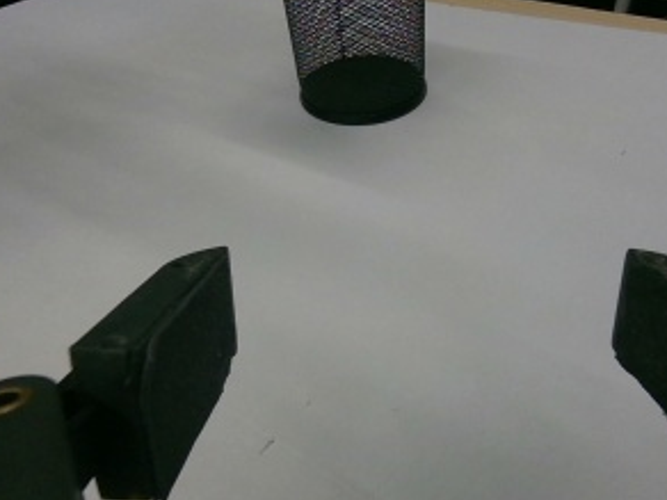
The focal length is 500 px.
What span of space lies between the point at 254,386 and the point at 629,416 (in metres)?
0.13

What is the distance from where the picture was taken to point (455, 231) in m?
0.23

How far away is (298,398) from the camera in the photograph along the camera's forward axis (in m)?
0.18

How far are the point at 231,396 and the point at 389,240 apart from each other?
0.312ft

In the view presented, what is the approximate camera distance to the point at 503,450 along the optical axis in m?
0.15

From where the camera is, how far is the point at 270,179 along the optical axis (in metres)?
0.27

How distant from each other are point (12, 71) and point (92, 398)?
0.43 m

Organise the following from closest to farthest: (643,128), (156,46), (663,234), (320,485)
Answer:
(320,485) → (663,234) → (643,128) → (156,46)

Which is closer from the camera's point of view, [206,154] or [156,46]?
[206,154]

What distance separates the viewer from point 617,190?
23.2 centimetres

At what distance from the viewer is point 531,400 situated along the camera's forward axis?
0.17 meters

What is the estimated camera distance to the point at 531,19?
38.2cm

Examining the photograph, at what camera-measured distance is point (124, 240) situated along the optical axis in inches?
9.82

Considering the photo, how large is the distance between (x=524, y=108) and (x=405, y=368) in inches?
7.61

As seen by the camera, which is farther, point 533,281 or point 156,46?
point 156,46

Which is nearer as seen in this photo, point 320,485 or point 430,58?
point 320,485

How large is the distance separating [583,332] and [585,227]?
60mm

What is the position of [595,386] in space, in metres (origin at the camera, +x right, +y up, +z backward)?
(0.091, -0.048, -0.165)

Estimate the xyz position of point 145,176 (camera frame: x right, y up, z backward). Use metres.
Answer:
(-0.104, 0.041, -0.286)

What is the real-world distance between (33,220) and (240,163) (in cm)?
10.9

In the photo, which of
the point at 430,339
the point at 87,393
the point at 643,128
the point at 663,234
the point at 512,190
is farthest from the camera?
the point at 643,128

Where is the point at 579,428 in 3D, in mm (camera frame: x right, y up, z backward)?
(81, -59, -156)

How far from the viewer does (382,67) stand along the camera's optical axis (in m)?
0.28
